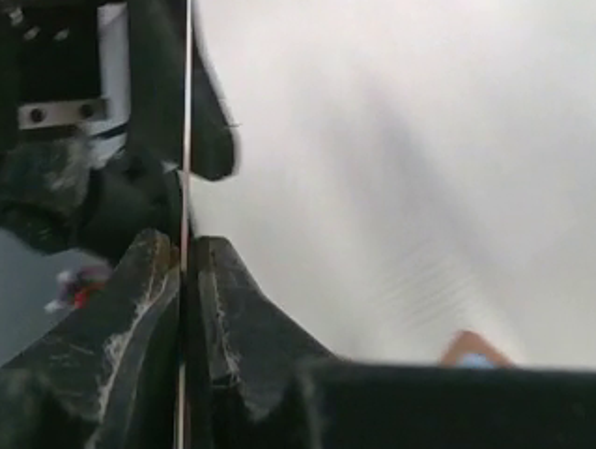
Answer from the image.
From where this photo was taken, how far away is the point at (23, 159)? Roughly 44.3 centimeters.
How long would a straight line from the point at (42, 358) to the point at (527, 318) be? I get 30.0 centimeters.
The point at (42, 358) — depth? Roughly 7.8 centimeters from the viewpoint.
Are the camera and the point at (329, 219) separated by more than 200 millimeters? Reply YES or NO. YES
